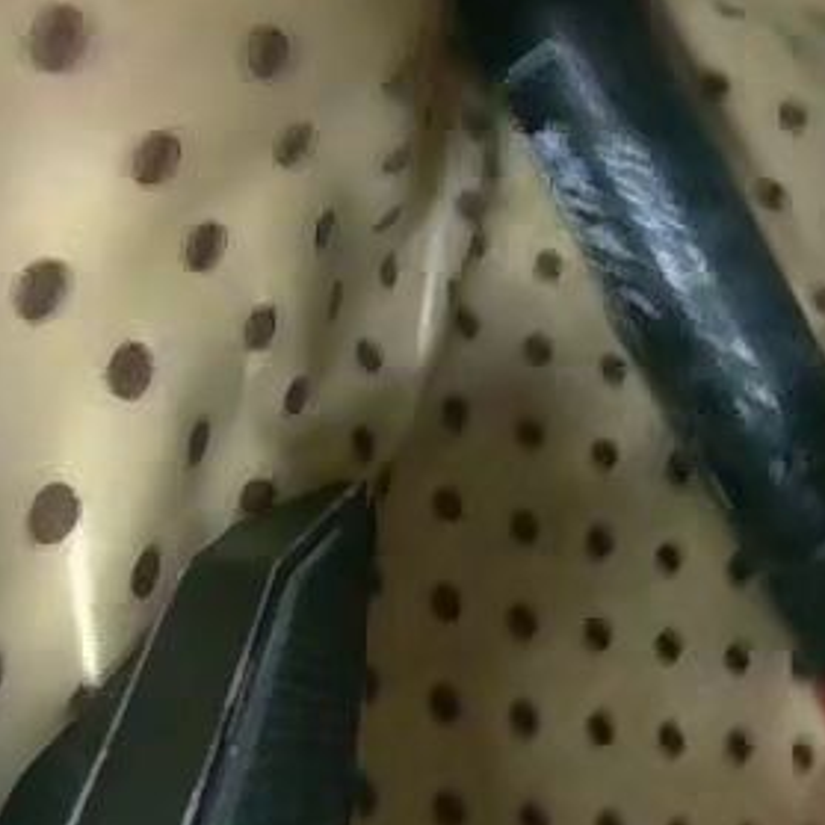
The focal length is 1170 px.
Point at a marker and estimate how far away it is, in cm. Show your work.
Position in the image: (693, 341)
Opposite edges: (668, 424), (818, 346)
Apparent size = √((818 - 668)² + (424 - 346)²) = 169 px
Real size ≈ 1.7 cm
Depth = focal length × real size / apparent size = 1170 × 1.7 / 169 = 11.8 cm
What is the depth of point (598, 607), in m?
0.122
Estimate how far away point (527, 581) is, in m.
0.120
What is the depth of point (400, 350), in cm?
11.4
